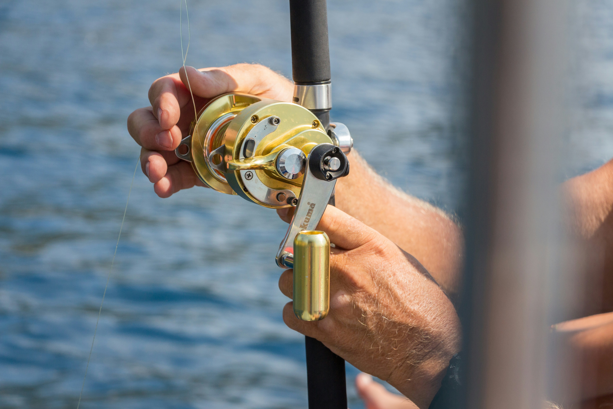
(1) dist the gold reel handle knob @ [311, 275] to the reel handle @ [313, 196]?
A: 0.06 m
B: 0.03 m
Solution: A
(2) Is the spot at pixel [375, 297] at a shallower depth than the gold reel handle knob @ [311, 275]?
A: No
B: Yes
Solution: A
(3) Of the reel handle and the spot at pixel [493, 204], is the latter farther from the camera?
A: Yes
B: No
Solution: B
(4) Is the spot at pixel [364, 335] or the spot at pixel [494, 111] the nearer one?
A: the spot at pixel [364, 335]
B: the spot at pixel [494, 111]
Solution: B
